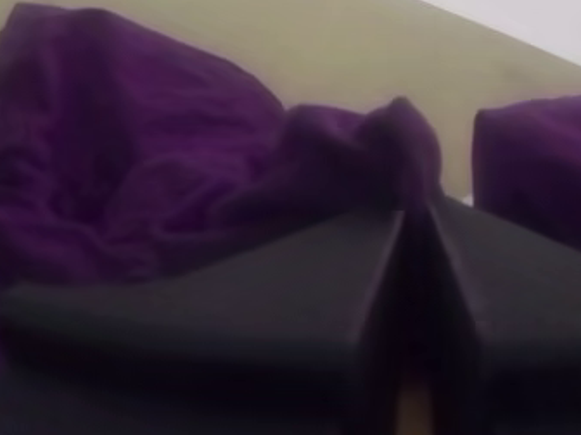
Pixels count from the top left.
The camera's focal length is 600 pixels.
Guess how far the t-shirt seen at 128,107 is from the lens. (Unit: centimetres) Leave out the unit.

31.5

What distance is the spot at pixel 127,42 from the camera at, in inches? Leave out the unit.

13.5

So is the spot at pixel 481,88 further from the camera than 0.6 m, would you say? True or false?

false

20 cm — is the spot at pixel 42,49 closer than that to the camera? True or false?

false

